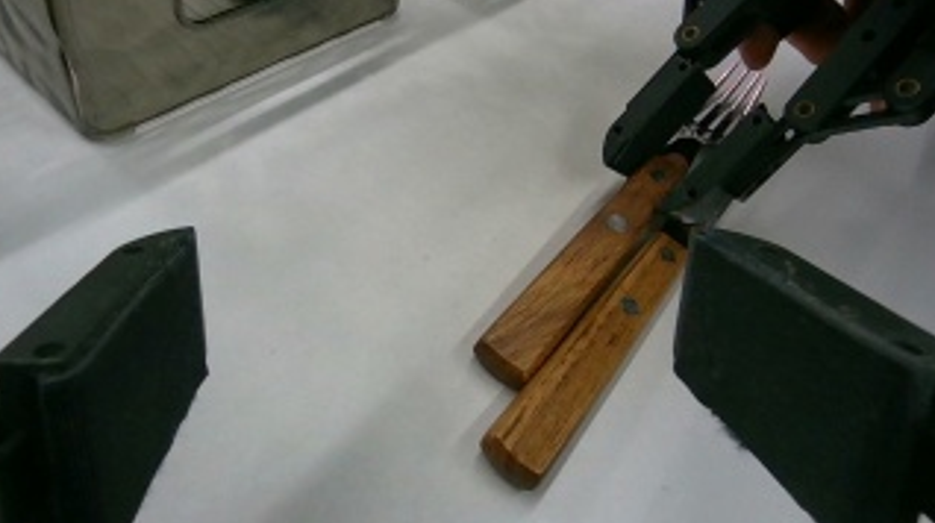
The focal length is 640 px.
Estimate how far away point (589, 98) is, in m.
0.266
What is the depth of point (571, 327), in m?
0.172
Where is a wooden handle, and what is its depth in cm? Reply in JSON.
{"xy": [527, 439], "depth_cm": 14.6}
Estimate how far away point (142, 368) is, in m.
0.078
